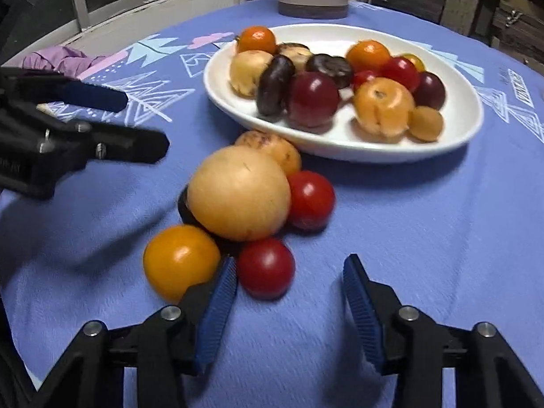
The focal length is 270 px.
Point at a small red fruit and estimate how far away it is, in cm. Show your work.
Position in the image: (265, 263)
Endpoints: (238, 276), (294, 262)
Span in the image = √((294 - 238)² + (276 - 262)²) = 58 px
Actual span ≈ 2.6 cm
Distance from the camera = focal length · actual span / span in the image = 270 · 2.6 / 58 = 12.1 cm
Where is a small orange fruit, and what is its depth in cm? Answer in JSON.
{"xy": [181, 257], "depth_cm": 10.3}
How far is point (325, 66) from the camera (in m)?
0.197
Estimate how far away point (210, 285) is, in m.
0.092
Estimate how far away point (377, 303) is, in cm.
8.2
